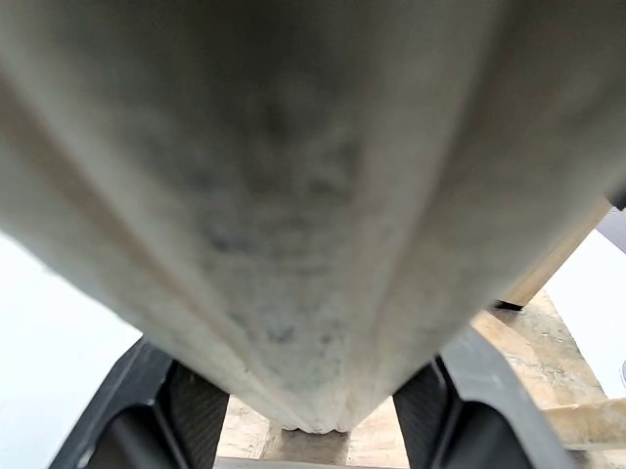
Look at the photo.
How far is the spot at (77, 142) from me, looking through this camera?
around 3.4 cm
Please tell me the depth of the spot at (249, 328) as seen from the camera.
around 5.4 cm
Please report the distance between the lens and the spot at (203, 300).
around 5.0 cm
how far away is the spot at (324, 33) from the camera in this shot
around 2.9 cm
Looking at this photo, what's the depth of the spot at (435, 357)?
around 6.1 cm
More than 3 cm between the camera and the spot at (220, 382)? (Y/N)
Y
